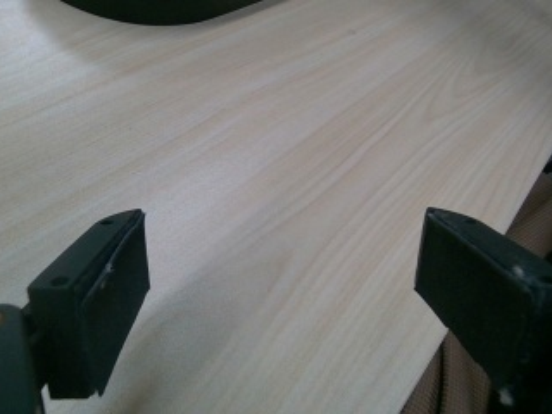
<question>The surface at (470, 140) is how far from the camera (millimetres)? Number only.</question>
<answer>239</answer>
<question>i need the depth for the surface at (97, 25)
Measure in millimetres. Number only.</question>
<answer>193</answer>
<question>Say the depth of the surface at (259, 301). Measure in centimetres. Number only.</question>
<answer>14.6</answer>
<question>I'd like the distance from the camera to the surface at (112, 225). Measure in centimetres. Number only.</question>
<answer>8.6</answer>
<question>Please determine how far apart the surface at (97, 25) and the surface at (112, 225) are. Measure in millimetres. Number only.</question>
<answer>159</answer>
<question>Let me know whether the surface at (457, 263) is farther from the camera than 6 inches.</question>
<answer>nope</answer>
